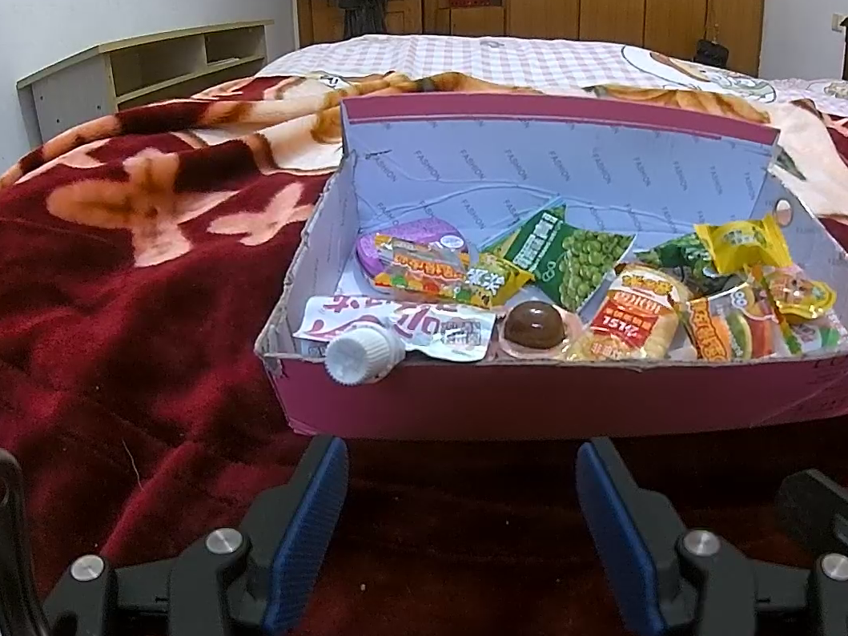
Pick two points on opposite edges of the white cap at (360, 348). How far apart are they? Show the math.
Actual size ≈ 1.7 cm
Endpoints: (349, 329), (379, 379)
Size in pixels = √((379 − 349)² + (379 − 329)²) = 58 px
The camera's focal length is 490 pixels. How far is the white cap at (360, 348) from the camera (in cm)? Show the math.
Distance from the camera = focal length × actual size / size in pixels = 490 × 1.7 / 58 = 14.4 cm
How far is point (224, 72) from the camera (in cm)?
159.7
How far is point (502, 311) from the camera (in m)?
0.232
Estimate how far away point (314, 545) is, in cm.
8.8
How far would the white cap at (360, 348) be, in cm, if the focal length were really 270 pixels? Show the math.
Distance from the camera = focal length × actual size / size in pixels = 270 × 1.7 / 58 = 7.9 cm
